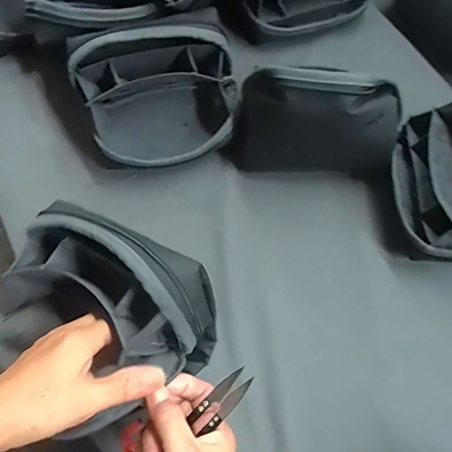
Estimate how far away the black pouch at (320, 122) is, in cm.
42.8
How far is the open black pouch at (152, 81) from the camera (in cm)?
46.5
